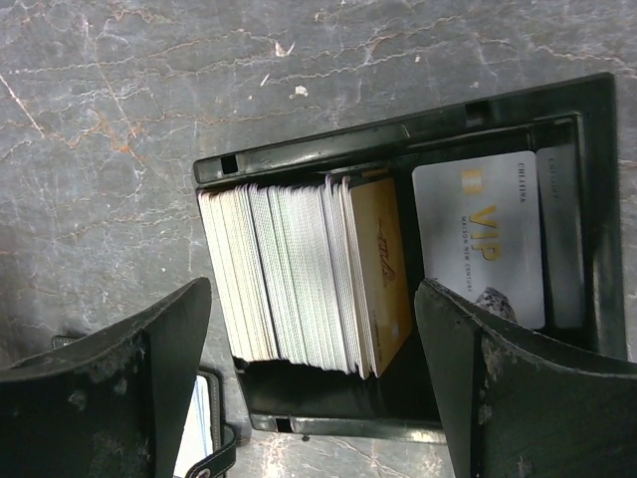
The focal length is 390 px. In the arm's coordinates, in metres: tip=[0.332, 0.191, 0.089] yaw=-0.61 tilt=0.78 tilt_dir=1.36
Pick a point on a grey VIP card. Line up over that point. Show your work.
Grey VIP card: pixel (476, 204)
Going straight down, the gripper lands at: (328, 272)
Gap right in the image ≈ 0.060 m
Gap up in the image ≈ 0.026 m
Image right, in the arm's axes = (cos(yaw), sin(yaw)) = (cos(-0.61), sin(-0.61)) = (0.820, -0.573)
Image up, in the arm's axes = (-sin(yaw), cos(yaw)) = (0.573, 0.820)
Move = gap right · image right + gap up · image up = 0.060 · (0.820, -0.573) + 0.026 · (0.573, 0.820) = (0.064, -0.013) m
New position = tip + move = (0.332, 0.191) + (0.064, -0.013) = (0.396, 0.178) m
Length of the move = √(0.064² + (-0.013)²) = 0.065 m
Lined up before the move (within 0.02 m)? 0.065 ≥ 0.02, so no
